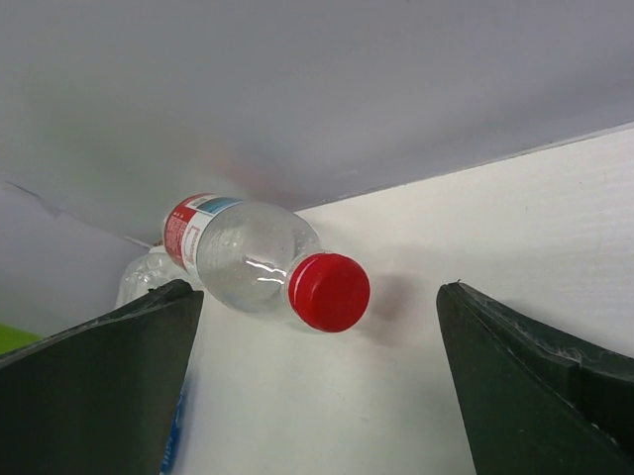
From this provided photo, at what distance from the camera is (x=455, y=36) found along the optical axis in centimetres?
14.8

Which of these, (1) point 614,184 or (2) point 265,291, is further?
(2) point 265,291

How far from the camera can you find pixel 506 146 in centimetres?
18.1

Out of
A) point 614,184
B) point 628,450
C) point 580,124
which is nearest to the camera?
point 628,450

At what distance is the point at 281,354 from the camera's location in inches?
9.60

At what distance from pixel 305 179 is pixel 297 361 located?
4.73 inches

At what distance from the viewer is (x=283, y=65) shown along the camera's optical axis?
191mm

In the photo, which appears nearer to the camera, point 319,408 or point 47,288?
point 319,408

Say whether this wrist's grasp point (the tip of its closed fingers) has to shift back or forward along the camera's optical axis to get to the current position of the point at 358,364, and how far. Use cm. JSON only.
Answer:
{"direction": "forward", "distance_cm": 4.4}

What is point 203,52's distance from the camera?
7.82 inches

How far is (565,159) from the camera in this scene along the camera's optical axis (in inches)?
6.00

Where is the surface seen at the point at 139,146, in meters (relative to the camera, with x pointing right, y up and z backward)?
(-0.132, 0.067, -0.322)

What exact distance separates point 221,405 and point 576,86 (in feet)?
0.838

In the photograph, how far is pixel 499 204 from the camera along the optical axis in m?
0.168

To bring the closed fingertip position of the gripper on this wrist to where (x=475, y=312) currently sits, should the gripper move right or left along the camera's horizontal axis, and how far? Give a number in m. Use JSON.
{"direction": "right", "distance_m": 0.043}

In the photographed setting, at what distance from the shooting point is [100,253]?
23.80 inches

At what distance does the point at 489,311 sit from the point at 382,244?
0.105 m

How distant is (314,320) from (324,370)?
5.0cm

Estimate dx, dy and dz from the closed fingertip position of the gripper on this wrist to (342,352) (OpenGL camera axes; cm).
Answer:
(1.2, -3.7, -5.5)

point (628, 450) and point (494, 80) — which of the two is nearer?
point (628, 450)

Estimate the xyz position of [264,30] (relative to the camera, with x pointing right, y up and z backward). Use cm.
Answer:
(-2.1, 8.4, -17.3)

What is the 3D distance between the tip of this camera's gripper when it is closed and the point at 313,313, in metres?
0.023

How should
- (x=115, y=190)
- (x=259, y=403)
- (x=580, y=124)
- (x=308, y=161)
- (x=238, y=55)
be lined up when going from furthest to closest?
(x=115, y=190)
(x=308, y=161)
(x=259, y=403)
(x=238, y=55)
(x=580, y=124)

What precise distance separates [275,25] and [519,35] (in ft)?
0.295

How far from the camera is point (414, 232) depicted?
0.654 ft

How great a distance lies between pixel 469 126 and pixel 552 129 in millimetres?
35

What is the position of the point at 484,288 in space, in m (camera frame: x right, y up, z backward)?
(0.062, -0.019, -0.158)
